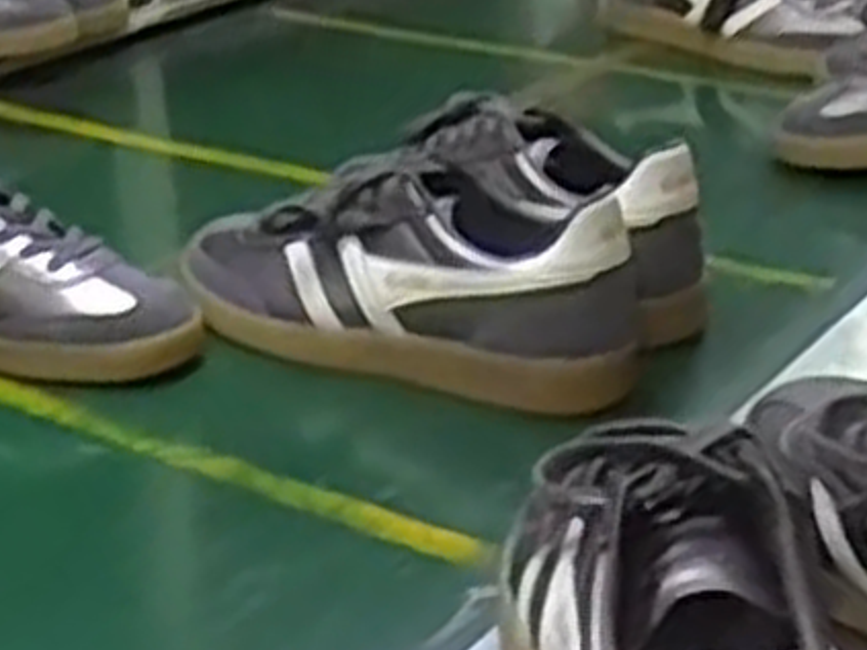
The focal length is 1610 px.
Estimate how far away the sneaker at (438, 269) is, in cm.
85.5
